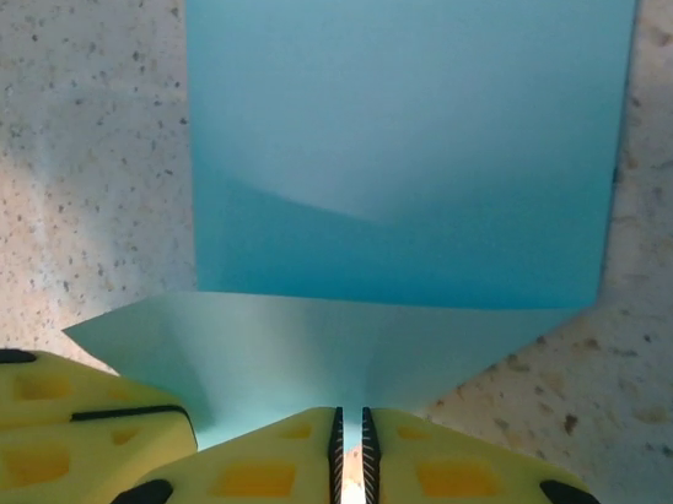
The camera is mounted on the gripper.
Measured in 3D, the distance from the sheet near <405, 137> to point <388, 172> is 0.7 centimetres.
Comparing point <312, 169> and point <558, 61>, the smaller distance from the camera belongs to point <558, 61>.
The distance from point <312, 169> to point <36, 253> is 14.2 centimetres.
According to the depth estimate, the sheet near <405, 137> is 9.0 centimetres from the camera.
